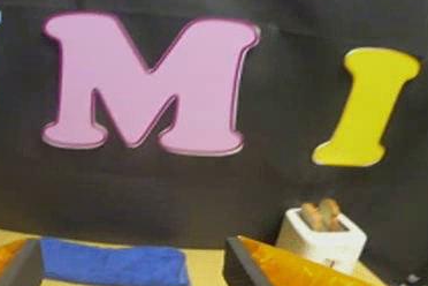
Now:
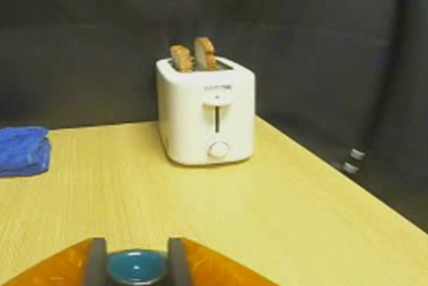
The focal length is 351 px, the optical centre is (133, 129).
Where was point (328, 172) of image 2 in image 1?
out of view
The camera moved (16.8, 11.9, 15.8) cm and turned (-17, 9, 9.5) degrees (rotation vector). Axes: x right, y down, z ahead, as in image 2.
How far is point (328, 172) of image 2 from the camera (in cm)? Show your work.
Same point in image 1: out of view, so can't triangulate
Depth ≈ 40.8 cm
